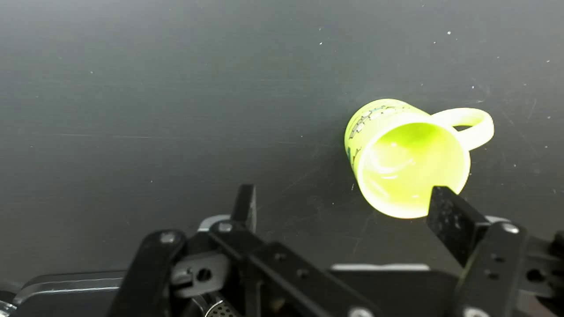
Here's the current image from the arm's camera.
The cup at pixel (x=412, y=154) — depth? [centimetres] roughly 32.4 cm
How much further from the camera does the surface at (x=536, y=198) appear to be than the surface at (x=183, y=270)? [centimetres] roughly 25.7 cm
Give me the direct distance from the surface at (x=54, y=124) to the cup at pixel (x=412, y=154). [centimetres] roughly 38.4 cm
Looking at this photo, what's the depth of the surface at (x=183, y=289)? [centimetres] roughly 11.1 cm
